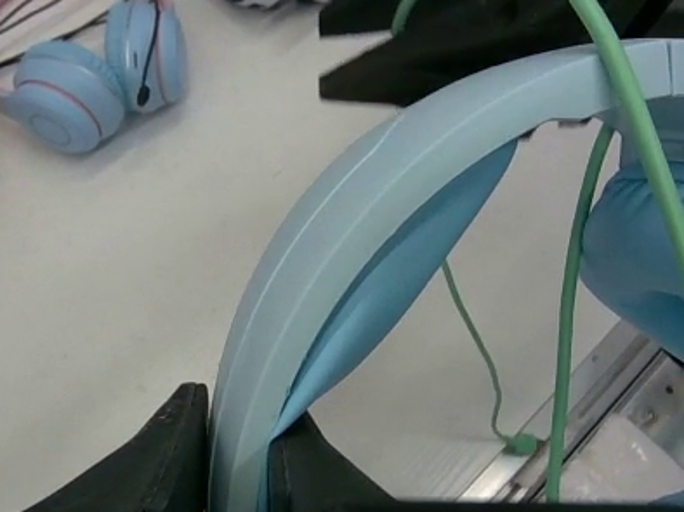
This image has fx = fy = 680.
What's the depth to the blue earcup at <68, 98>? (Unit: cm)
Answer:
48.0 centimeters
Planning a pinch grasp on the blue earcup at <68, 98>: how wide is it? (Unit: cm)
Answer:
8.0 centimeters
